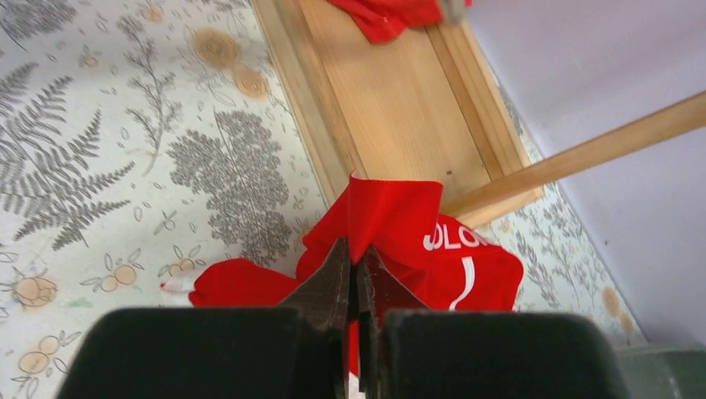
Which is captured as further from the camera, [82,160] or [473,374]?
[82,160]

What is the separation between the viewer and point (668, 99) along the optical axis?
0.412 metres

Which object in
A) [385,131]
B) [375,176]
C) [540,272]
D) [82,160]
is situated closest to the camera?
[82,160]

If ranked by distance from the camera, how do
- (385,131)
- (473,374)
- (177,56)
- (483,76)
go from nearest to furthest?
(473,374)
(177,56)
(385,131)
(483,76)

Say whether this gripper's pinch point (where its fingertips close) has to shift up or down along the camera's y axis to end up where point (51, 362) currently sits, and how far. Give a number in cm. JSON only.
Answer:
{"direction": "down", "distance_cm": 7.2}

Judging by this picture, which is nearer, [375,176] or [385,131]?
[375,176]

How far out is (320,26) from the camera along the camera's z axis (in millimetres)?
366

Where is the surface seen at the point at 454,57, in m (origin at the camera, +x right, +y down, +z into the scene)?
(0.117, -0.175, 0.430)

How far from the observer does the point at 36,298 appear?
20.5 cm

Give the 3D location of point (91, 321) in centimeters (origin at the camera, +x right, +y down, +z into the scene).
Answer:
(-16.0, 7.1, 21.5)

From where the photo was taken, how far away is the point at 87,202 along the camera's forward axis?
9.07 inches

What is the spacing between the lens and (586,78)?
0.460 m

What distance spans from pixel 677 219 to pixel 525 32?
1.025ft

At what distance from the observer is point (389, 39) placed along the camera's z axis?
1.304ft

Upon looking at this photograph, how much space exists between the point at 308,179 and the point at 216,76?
114 millimetres

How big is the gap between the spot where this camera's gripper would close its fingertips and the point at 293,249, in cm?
15.1

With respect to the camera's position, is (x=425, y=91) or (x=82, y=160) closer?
(x=82, y=160)

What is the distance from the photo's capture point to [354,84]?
1.203 ft

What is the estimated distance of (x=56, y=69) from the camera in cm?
24.3

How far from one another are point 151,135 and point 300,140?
4.61 inches

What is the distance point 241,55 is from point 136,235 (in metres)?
0.177

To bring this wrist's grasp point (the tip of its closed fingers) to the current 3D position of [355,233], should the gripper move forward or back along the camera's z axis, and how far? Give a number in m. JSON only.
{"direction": "back", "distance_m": 0.019}

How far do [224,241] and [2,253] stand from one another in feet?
0.399

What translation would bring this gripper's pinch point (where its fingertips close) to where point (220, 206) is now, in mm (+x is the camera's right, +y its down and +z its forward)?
(-102, -15, 122)

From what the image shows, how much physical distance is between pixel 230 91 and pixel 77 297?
18.5 centimetres

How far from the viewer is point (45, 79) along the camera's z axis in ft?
0.783

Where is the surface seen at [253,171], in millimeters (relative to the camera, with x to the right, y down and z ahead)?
(-83, -26, 292)
